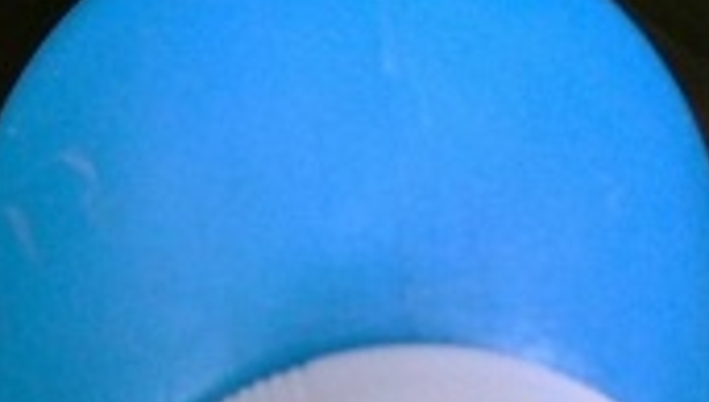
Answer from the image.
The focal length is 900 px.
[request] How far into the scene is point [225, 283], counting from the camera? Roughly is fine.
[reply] It's 3 inches away.
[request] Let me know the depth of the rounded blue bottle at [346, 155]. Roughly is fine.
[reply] The camera is 3 inches from the rounded blue bottle at [346, 155].
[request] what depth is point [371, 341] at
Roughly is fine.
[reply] The depth is 3 inches.
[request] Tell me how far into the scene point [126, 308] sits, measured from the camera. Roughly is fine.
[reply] Approximately 3 inches.
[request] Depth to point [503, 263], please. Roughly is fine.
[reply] That's 3 inches.
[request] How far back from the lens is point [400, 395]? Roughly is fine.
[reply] I'd say 3 inches.
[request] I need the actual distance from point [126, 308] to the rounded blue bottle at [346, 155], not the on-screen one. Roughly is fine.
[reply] I'd say 1 inch.
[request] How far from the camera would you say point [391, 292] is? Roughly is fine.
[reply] Estimated at 3 inches.
